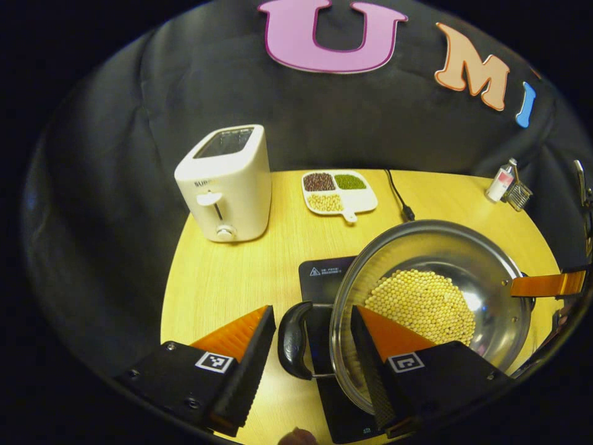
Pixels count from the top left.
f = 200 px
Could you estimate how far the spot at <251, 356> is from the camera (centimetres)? 7.9
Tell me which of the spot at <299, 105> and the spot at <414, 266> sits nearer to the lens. spot at <414, 266>
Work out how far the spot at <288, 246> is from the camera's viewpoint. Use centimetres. 32.0
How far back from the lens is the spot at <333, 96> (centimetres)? 34.3
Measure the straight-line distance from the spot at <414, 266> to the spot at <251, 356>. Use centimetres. 20.7
